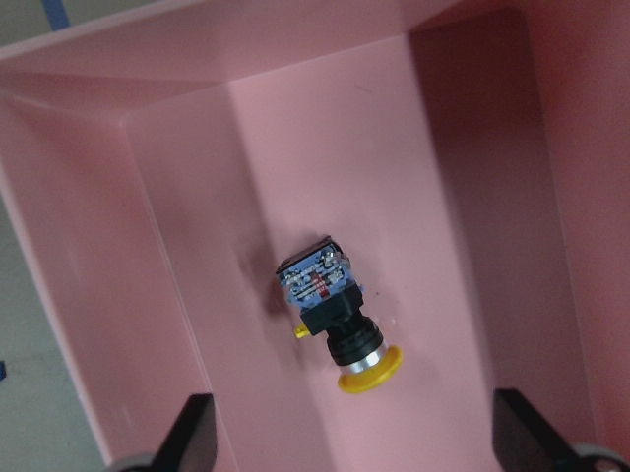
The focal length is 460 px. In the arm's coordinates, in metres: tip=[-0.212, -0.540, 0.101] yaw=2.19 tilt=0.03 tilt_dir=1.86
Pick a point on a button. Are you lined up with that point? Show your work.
Button: pixel (336, 314)
Going straight down, the gripper lands at: (337, 334)
Error right in the image ≈ 0.000 m
Error up in the image ≈ 0.011 m
Image right, in the arm's axes = (cos(yaw), sin(yaw)) = (cos(2.19), sin(2.19)) = (-0.580, 0.814)
Image up, in the arm's axes = (-sin(yaw), cos(yaw)) = (-0.814, -0.580)
Move = error right · image right + error up · image up = 0.000 · (-0.580, 0.814) + 0.011 · (-0.814, -0.580) = (-0.009, -0.006) m
Goal = tip + move = (-0.212, -0.540) + (-0.009, -0.006) = (-0.221, -0.546) m
Distance to move = √((-0.009)² + (-0.006)²) = 0.011 m
Lined up (within 0.02 m)? 0.011 < 0.02, so yes
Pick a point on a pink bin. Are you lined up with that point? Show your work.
Pink bin: pixel (147, 247)
Going straight down, the gripper lands at: (337, 334)
Error right in the image ≈ -0.097 m
Error up in the image ≈ 0.046 m
Image right, in the arm's axes = (cos(yaw), sin(yaw)) = (cos(2.19), sin(2.19)) = (-0.580, 0.814)
Image up, in the arm's axes = (-sin(yaw), cos(yaw)) = (-0.814, -0.580)
Move = error right · image right + error up · image up = -0.097 · (-0.580, 0.814) + 0.046 · (-0.814, -0.580) = (0.019, -0.106) m
Goal = tip + move = (-0.212, -0.540) + (0.019, -0.106) = (-0.193, -0.646) m
Distance to move = √(0.019² + (-0.106)²) = 0.108 m
Lined up (within 0.02 m)? 0.108 ≥ 0.02, so no
